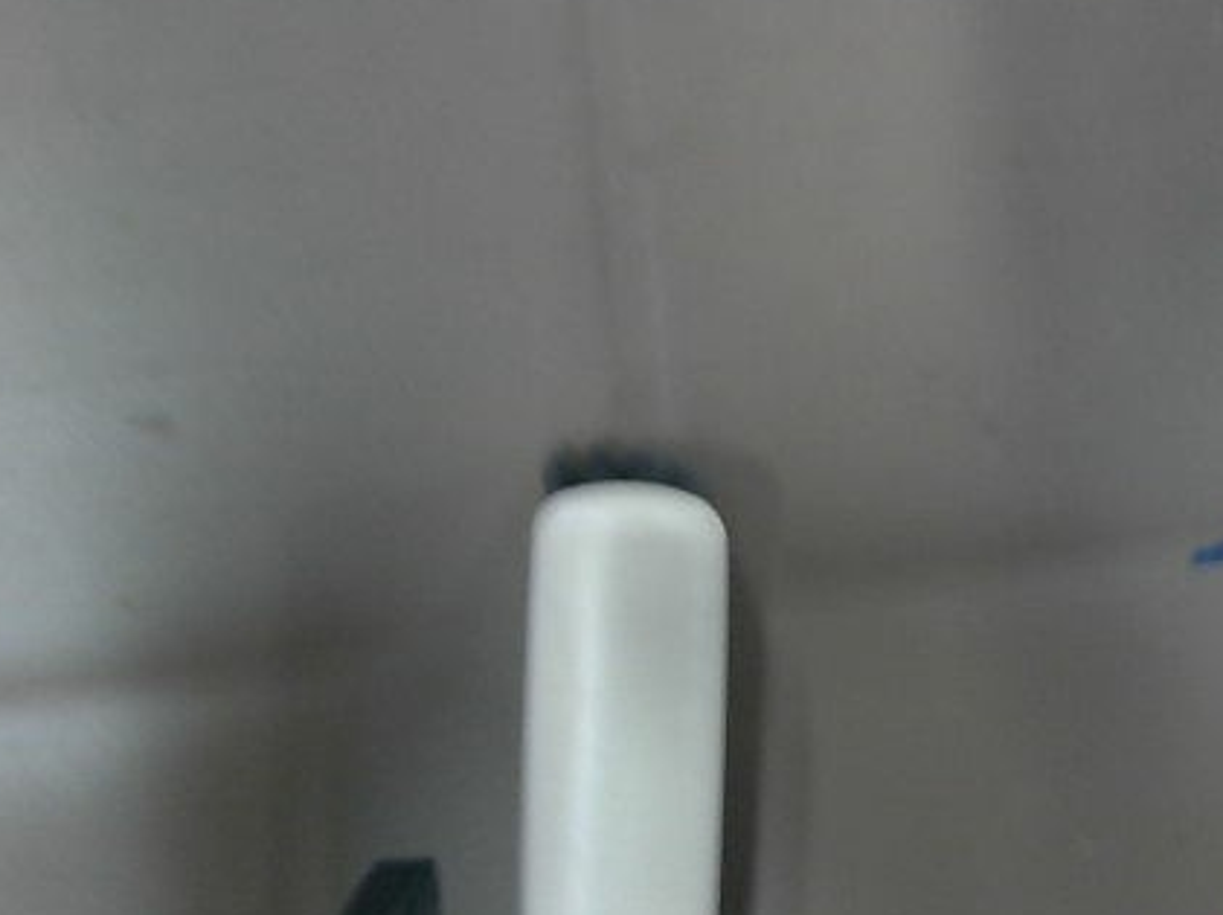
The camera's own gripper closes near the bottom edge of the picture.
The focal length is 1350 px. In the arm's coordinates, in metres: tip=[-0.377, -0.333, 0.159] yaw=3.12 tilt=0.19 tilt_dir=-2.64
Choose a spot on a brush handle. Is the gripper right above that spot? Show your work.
Brush handle: pixel (623, 672)
Where the gripper would land: (724, 680)
Error right in the image ≈ -0.020 m
Error up in the image ≈ 0.005 m
Image right, in the arm's axes = (cos(yaw), sin(yaw)) = (cos(3.12), sin(3.12)) = (-1.000, 0.022)
Image up, in the arm's axes = (-sin(yaw), cos(yaw)) = (-0.022, -1.000)
Move = error right × image right + error up × image up = -0.020 × (-1.000, 0.022) + 0.005 × (-0.022, -1.000) = (0.020, -0.005) m
New position = tip + move = (-0.377, -0.333) + (0.020, -0.005) = (-0.357, -0.338) m
Distance to move = √(0.020² + (-0.005)²) = 0.021 m
Lined up (within 0.02 m)? 0.021 ≥ 0.02, so no
